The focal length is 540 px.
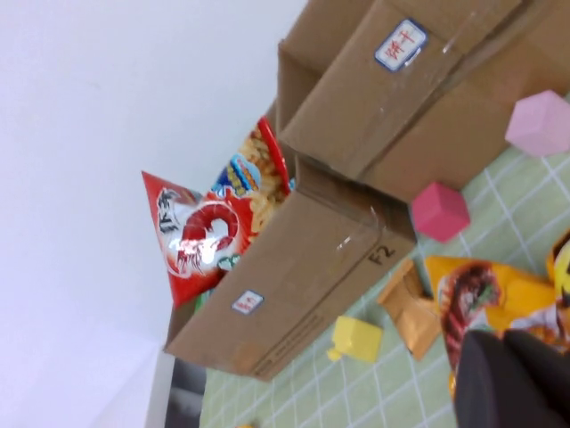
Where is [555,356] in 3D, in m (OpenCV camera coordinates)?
(0.051, 0.024, 0.102)

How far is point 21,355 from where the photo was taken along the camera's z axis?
3.425 feet

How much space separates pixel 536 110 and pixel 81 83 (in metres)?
0.522

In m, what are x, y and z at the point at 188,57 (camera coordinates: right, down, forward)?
(-0.116, -0.206, 0.664)

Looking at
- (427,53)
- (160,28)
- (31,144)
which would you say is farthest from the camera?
(31,144)

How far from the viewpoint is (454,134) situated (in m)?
0.494

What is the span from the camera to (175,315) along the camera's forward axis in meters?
0.717

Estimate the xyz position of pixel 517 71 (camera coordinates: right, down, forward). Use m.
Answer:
(0.196, -0.129, 0.456)

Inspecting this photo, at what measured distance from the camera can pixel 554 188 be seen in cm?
44.8

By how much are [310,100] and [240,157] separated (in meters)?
0.143

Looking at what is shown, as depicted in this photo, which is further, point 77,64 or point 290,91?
point 77,64

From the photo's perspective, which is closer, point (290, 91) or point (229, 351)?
point (290, 91)

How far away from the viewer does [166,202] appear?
60.0 centimetres

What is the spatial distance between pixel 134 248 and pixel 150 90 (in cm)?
28.7

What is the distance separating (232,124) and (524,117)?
1.259 feet

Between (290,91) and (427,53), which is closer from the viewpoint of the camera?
(427,53)

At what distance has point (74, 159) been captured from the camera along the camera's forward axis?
0.756 metres

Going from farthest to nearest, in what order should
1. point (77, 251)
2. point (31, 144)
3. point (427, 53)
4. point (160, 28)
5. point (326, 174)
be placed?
point (77, 251) > point (31, 144) > point (160, 28) > point (326, 174) > point (427, 53)

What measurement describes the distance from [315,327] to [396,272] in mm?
136

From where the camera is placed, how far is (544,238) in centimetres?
43.6

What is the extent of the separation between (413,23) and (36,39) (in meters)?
0.456

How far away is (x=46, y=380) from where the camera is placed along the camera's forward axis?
1103 mm

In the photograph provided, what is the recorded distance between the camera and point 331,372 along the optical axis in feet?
1.994
